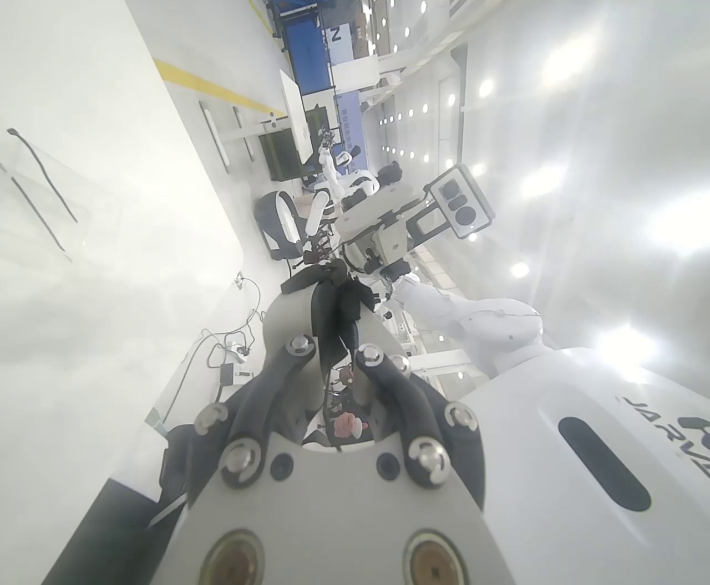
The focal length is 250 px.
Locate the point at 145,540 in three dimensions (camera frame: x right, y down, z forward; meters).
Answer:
(-0.410, 0.525, 0.518)

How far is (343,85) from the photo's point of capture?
18.105 feet

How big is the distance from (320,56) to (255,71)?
101.24 inches

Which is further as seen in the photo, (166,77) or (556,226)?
(556,226)

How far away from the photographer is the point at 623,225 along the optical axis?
2972 mm

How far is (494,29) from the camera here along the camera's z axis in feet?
13.118

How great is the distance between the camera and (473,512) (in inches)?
2.04

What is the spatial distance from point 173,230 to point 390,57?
715.8 centimetres

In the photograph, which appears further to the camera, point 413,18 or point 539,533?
point 413,18

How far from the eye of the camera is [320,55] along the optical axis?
4821mm

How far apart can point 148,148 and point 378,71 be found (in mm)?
6972

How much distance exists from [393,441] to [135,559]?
2.512 ft

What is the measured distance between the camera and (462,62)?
15.364 feet

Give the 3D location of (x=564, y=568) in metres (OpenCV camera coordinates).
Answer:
(0.167, 0.208, 0.185)

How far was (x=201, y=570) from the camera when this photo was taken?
1.76 inches

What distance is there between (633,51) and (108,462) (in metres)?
4.973

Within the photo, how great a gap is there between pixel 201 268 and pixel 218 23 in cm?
320.4

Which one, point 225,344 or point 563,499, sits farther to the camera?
point 225,344

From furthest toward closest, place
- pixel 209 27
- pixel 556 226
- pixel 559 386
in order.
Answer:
pixel 556 226 → pixel 209 27 → pixel 559 386

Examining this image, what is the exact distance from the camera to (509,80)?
3.916 metres

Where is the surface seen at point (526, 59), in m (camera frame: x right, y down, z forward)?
(2.712, -3.395, 3.632)

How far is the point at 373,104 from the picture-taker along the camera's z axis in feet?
20.110

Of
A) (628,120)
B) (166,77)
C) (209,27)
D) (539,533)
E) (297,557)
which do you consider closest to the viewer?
(297,557)
